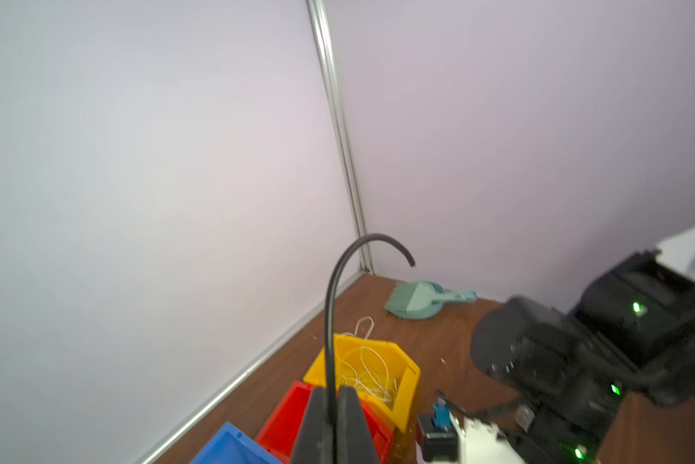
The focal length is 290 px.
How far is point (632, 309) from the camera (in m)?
0.21
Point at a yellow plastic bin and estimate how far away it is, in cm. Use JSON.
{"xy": [400, 370], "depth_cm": 54.2}
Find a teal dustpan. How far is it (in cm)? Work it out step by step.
Position in the image: (417, 300)
Opposite edges: (388, 300), (475, 300)
Apparent size = 475 − 388 = 87 px
Actual size ≈ 20.3 cm
Depth = focal length × actual size ÷ apparent size = 290 × 20.3 ÷ 87 = 67.7 cm
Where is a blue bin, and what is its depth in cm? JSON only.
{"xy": [231, 448], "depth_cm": 43.4}
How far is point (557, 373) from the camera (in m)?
0.21
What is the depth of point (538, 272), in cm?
62.8
